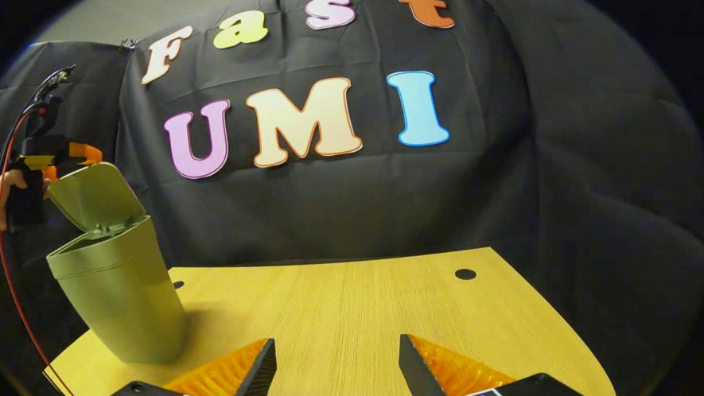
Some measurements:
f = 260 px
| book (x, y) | Book not visible |
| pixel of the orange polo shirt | Orange polo shirt not visible |
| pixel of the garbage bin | <116, 294> |
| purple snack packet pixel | Not in view |
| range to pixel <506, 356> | 29.5 cm |
